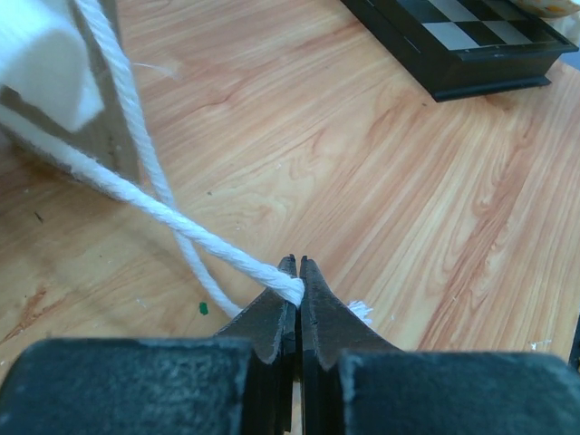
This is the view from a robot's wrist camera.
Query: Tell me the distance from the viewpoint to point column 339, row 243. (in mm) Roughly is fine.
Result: 209mm
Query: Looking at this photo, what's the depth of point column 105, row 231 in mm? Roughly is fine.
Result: 185mm
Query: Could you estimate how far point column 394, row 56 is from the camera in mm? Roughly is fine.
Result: 342mm
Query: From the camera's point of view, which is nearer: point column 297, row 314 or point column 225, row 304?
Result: point column 297, row 314
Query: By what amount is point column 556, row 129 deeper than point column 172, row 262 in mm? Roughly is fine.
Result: 146mm
